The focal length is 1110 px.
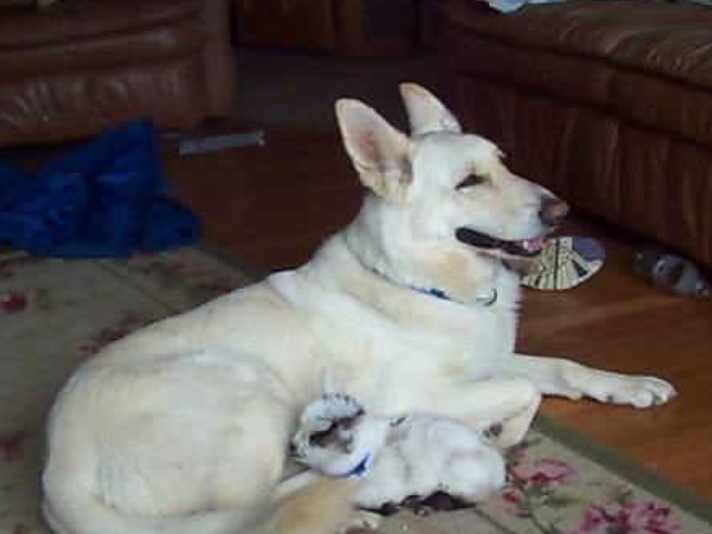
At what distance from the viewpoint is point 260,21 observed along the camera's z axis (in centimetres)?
699

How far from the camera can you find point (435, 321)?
1.90 metres

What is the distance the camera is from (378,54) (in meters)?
6.31

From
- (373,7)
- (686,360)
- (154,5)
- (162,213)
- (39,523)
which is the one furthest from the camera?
(373,7)

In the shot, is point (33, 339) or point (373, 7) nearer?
point (33, 339)

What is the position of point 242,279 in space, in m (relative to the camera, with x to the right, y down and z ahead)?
(-0.30, 0.03, 2.92)

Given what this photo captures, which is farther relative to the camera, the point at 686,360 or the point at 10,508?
the point at 686,360

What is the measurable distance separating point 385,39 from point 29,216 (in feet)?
11.3

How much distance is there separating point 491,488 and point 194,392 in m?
0.49

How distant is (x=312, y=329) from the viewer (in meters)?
1.86

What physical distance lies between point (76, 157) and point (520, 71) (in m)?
1.49

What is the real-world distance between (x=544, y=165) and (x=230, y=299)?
1.60 m

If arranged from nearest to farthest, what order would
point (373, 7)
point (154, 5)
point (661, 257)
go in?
point (661, 257) < point (154, 5) < point (373, 7)

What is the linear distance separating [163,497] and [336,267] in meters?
0.55

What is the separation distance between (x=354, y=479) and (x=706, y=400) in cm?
85

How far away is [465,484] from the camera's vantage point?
1728mm

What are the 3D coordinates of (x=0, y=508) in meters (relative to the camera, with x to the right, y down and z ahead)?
(-0.60, 0.41, 1.87)

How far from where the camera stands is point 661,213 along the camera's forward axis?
2759 mm

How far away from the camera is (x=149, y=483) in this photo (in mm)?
1554

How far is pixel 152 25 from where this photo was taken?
4.45 metres

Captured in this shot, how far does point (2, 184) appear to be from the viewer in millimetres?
3651

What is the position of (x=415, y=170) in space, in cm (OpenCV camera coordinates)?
(10, -16, 185)

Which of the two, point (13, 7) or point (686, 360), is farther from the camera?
point (13, 7)
